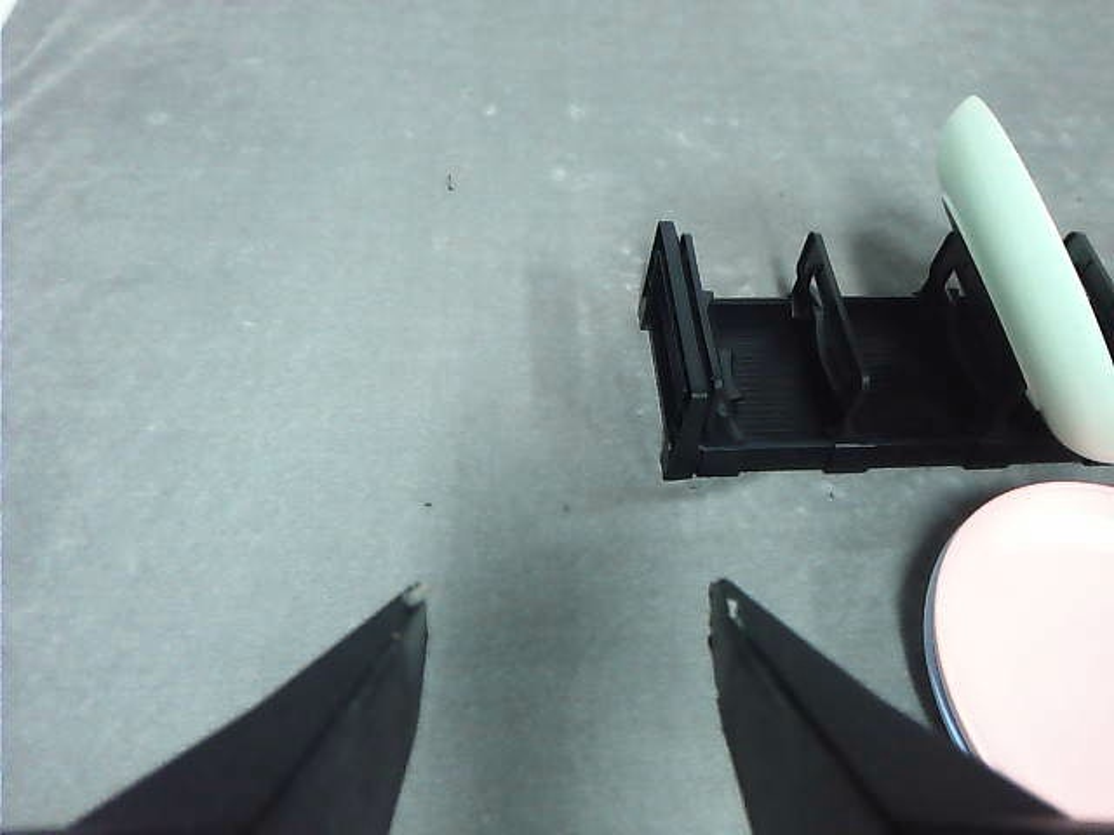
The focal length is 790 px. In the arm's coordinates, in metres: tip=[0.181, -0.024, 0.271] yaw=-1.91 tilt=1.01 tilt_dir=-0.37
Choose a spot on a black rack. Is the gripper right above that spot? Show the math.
Black rack: at (820, 390)
Going straight down, the gripper lands: below the image
Gap right in the image ≈ 0.152 m
Gap up in the image ≈ 0.232 m
Image right, in the arm's axes = (cos(yaw), sin(yaw)) = (cos(-1.91), sin(-1.91)) = (-0.333, -0.943)
Image up, in the arm's axes = (-sin(yaw), cos(yaw)) = (0.943, -0.333)
Move = gap right · image right + gap up · image up = 0.152 · (-0.333, -0.943) + 0.232 · (0.943, -0.333) = (0.168, -0.221) m
New position = tip + move = (0.181, -0.024) + (0.168, -0.221) = (0.349, -0.245) m
Distance to move = √(0.168² + (-0.221)²) = 0.278 m
Lined up (within 0.02 m)? 0.278 ≥ 0.02, so no
